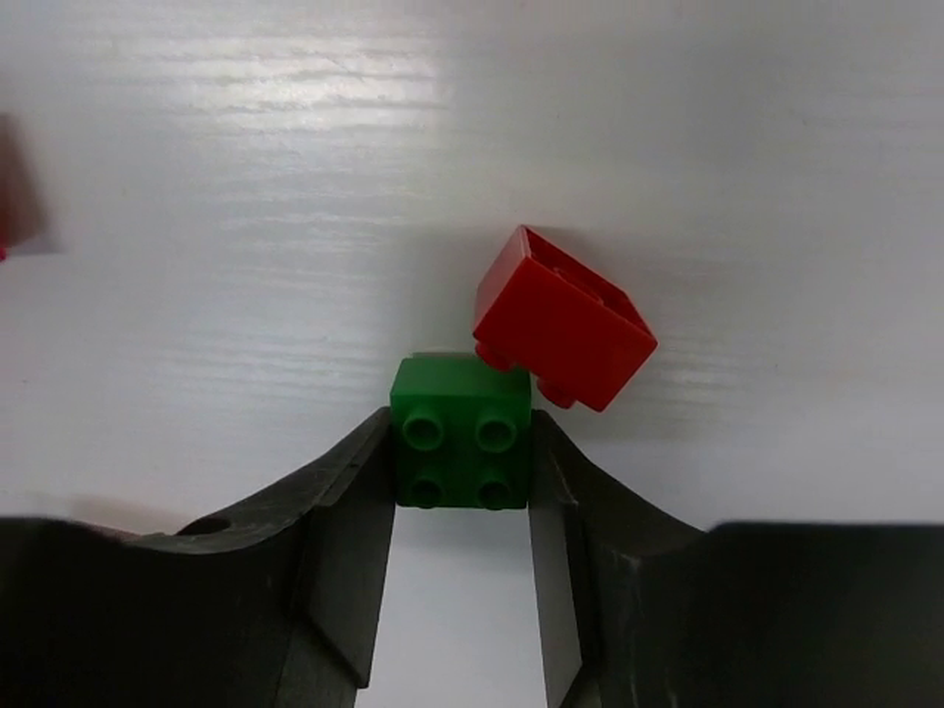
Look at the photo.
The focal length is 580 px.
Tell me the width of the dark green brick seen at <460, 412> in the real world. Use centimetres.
About 3.0cm
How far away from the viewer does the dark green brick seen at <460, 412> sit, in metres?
About 0.129m
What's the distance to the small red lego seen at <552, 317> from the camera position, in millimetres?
About 110mm
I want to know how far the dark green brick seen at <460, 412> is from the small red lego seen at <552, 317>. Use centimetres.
About 3.3cm
